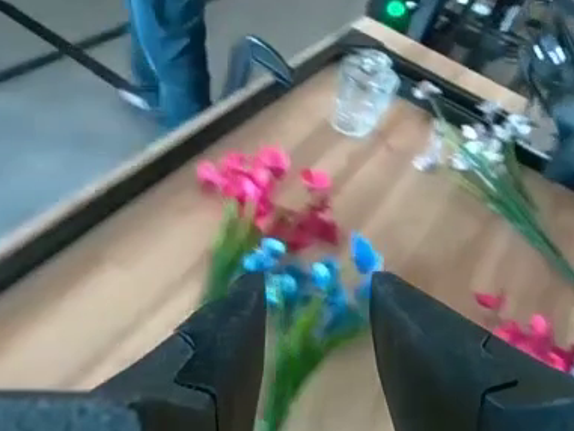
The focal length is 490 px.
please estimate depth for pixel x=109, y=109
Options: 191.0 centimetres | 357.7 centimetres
191.0 centimetres
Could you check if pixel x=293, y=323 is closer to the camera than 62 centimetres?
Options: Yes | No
Yes
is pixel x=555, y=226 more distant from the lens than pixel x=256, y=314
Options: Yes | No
Yes
